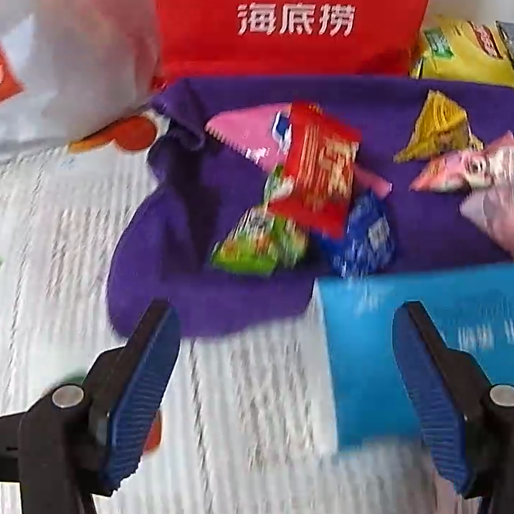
(1) Which horizontal direction in the camera image points from the yellow packet at (454, 50) toward the red packet at (315, 193): right or left?
Solution: Left.
(2) Is the yellow packet at (454, 50) neither right of the centre nor in the exact middle of the photo?
Solution: No.
(3) If a point cloud filter discards everything beyond a cutoff distance, which of the yellow packet at (454, 50) or the red packet at (315, 193) could survive while the other is cut?
Solution: The red packet.
